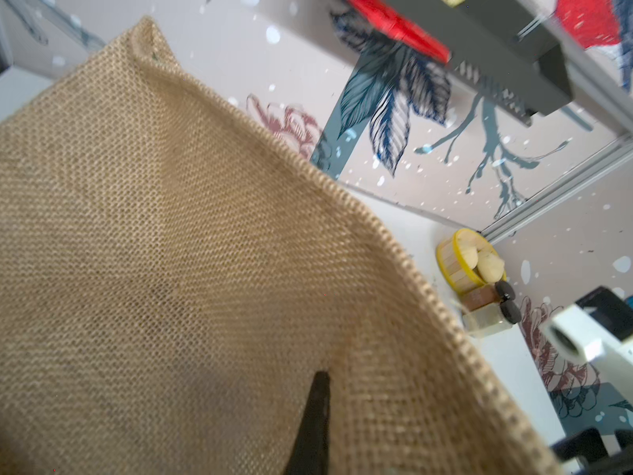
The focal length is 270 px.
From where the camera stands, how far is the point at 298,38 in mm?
452

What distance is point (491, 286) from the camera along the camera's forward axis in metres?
0.56

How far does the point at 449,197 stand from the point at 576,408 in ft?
1.81

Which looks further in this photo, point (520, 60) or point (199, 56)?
point (199, 56)

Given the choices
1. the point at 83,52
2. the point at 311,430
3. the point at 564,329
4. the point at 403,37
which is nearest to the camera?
the point at 311,430

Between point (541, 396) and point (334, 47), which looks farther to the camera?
point (541, 396)

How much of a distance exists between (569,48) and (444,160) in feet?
0.92

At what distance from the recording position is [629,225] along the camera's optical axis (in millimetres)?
571

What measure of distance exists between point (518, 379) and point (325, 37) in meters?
0.76

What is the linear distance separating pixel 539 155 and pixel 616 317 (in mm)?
644

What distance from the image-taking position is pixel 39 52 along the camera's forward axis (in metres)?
0.45

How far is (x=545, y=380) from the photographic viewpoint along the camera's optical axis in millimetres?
667

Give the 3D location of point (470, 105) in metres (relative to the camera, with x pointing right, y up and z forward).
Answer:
(0.331, 0.265, 0.551)

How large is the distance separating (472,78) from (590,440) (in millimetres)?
382

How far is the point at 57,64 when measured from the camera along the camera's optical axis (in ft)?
1.53

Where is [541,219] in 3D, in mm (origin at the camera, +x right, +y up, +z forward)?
(655, 49, 742)

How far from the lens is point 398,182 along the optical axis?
70.6 cm

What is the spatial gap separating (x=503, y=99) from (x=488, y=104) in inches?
8.15

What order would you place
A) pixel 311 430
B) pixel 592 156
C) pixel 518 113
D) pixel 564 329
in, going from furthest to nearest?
pixel 592 156, pixel 518 113, pixel 564 329, pixel 311 430

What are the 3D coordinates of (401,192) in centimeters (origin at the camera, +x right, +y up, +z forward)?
(24.1, 11.8, 73.5)

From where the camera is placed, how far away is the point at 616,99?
0.49 meters

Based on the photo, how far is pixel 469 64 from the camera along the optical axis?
13.32 inches

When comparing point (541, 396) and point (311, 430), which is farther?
point (541, 396)
